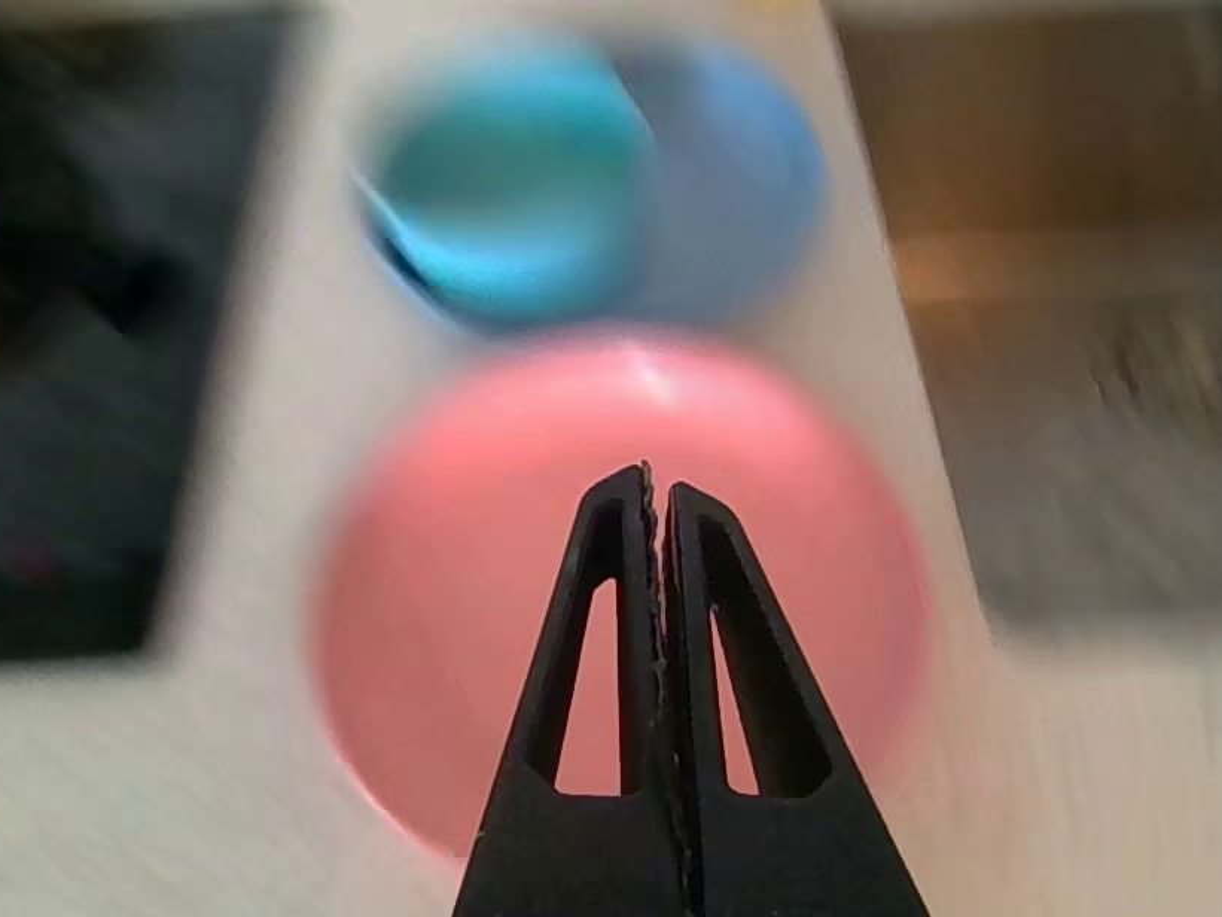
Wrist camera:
The teal bowl less wide than 6.6 cm?

No.

Is the pink plate nearer to the camera than the teal bowl, or the other way round?

The pink plate.

